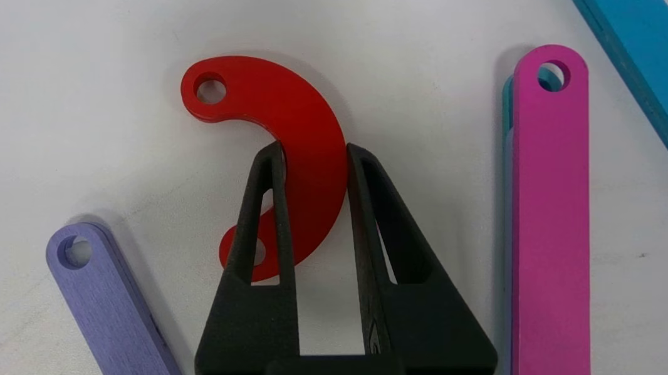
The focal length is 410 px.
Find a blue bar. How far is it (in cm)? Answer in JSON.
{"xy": [629, 32], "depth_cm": 12.0}
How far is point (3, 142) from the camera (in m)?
0.130
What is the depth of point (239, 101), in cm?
11.9
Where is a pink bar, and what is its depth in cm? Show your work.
Location: (551, 220)
Edges: (512, 215), (588, 215)
Span in the image = 588 − 512 = 76 px
Actual span ≈ 2.1 cm
Distance from the camera = focal length × actual span / span in the image = 410 × 2.1 / 76 = 11.3 cm
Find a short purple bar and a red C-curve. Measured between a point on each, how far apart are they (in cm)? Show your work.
Short purple bar: pixel (108, 321), depth ≈ 11.9 cm
Red C-curve: pixel (291, 102), depth ≈ 11.7 cm
Offset across the image ≈ 8.4 cm
Depth offset = 11.9 − 11.7 = 0.2 cm
Distance = √(offset across the image² + depth offset²) = √(8.4² + 0.2²) = 8.4 cm
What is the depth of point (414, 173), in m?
0.126
